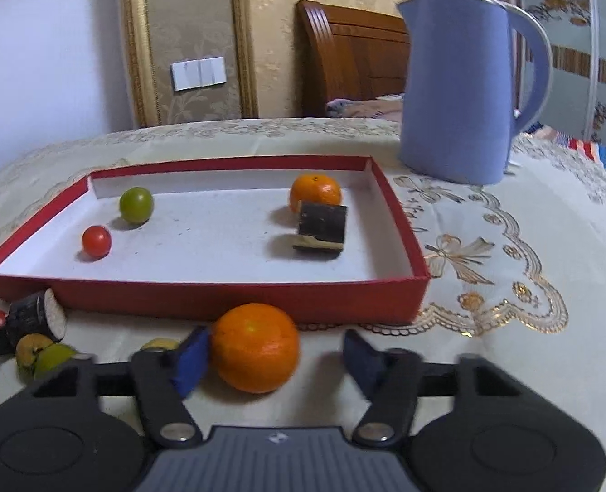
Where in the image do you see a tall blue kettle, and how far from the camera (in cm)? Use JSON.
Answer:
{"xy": [458, 87], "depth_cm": 32.1}

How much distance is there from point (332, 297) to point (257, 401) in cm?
6.4

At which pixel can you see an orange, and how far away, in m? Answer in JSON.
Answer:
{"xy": [256, 346], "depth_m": 0.124}

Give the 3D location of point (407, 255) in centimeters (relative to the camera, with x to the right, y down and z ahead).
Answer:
(6.7, 0.6, 20.8)

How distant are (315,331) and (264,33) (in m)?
1.173

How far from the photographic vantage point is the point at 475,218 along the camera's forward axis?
0.944 ft

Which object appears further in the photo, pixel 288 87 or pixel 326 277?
pixel 288 87

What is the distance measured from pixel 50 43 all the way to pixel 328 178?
3.283 ft

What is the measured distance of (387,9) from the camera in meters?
1.295

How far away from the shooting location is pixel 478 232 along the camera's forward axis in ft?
0.876

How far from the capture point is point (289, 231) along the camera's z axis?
0.268m

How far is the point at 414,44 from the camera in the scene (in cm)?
34.4

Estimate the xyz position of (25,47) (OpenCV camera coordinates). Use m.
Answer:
(-0.788, -0.592, 0.594)

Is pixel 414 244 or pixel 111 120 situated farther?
pixel 111 120

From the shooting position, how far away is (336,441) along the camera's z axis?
0.055 m

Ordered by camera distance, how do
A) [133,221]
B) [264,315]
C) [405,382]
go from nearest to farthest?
[405,382]
[264,315]
[133,221]

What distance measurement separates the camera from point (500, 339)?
167 mm

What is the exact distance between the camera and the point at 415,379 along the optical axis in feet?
0.255

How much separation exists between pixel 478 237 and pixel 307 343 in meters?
0.178
